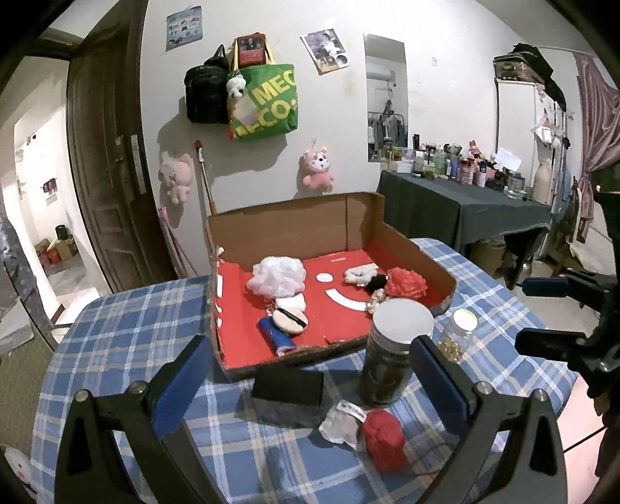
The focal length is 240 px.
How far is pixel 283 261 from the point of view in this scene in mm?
395

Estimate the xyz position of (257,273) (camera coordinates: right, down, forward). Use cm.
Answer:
(-9.1, 0.7, 39.9)

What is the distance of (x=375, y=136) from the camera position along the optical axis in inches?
48.86

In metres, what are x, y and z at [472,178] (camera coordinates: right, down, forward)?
(1.011, -0.564, 1.154)

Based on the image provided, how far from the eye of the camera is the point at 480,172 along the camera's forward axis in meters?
1.115

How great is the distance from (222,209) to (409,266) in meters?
1.128

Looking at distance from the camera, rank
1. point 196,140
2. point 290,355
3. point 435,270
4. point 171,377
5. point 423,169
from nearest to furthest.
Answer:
point 171,377 → point 290,355 → point 435,270 → point 196,140 → point 423,169

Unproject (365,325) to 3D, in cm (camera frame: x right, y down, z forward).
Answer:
(8.5, 8.6, 35.2)

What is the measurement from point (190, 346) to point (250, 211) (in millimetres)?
377

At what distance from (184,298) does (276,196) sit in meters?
1.002

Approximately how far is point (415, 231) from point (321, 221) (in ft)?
2.753

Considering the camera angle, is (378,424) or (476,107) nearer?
(378,424)

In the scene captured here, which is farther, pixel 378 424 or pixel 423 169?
pixel 423 169

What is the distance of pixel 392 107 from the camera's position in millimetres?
1158

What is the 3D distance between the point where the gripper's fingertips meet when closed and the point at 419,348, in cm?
6.1

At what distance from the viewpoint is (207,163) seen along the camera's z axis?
1.108 m

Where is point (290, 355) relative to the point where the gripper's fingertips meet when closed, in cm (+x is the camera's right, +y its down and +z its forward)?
(-2.4, 6.7, 13.8)

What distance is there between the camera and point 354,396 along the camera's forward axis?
25.8 cm

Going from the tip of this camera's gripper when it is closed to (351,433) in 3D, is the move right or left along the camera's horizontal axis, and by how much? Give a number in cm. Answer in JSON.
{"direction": "right", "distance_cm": 4.2}

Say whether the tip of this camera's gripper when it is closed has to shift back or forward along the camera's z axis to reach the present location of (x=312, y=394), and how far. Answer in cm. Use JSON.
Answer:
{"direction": "forward", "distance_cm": 7.0}

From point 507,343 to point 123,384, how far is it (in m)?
0.612

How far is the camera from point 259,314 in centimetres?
38.6

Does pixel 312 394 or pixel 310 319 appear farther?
pixel 310 319

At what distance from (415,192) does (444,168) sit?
1.566 ft

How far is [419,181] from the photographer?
1109 mm

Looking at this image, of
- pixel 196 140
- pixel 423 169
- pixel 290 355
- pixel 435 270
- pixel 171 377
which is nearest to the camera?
pixel 171 377

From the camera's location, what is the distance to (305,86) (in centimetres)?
99.9
